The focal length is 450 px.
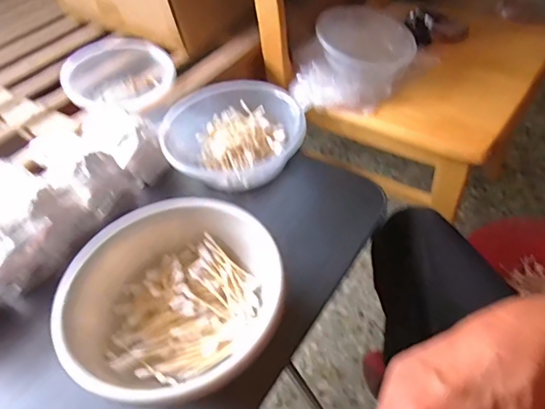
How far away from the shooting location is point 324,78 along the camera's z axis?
28.83 inches

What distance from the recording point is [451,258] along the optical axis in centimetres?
48.9

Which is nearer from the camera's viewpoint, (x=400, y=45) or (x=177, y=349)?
(x=177, y=349)

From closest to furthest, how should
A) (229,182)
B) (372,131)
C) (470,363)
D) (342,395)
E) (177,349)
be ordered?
(470,363) < (177,349) < (229,182) < (372,131) < (342,395)

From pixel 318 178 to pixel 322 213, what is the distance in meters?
0.046

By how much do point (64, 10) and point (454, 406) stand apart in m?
1.095

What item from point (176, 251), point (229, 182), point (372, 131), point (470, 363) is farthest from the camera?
point (372, 131)

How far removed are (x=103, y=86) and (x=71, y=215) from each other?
1.191ft

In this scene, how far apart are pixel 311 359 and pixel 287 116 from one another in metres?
0.551

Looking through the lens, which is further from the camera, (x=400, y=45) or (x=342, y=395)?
(x=342, y=395)

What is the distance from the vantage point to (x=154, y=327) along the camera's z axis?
0.429 meters

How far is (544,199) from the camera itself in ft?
3.488

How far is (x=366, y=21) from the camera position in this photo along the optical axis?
74.9cm

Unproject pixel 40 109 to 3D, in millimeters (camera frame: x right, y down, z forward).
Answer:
(-392, -162, 796)

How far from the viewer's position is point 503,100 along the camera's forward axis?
68.5 centimetres

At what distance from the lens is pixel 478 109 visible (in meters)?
0.698

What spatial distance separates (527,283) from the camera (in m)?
0.896

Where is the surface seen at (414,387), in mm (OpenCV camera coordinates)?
(73, 94, 227)

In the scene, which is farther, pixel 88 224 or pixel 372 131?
pixel 372 131

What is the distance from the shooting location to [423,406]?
0.707 feet

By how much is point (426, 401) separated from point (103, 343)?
296 mm

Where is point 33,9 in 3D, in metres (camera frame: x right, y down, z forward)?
(-0.532, -0.438, 1.051)

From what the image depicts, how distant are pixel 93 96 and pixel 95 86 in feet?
0.059
